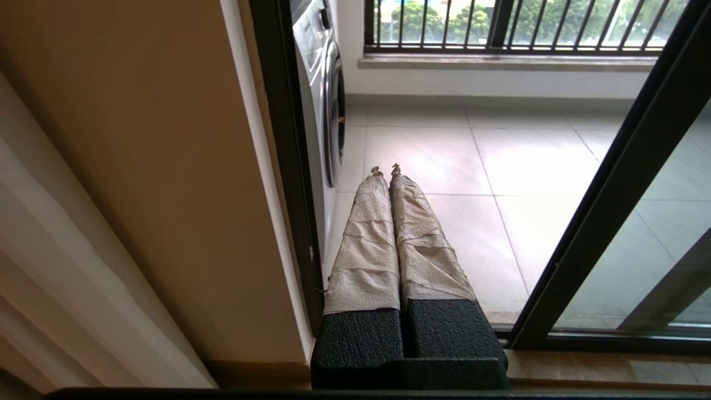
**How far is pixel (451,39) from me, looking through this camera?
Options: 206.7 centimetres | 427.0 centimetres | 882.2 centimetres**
206.7 centimetres

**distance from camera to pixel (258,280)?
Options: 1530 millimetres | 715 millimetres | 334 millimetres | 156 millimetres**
715 millimetres

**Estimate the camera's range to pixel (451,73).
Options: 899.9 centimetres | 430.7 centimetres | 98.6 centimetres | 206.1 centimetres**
206.1 centimetres

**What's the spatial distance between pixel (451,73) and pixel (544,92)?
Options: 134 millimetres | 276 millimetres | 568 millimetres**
568 millimetres

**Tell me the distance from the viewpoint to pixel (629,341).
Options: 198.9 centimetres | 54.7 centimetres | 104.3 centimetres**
104.3 centimetres

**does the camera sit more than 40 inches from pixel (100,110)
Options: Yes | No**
No

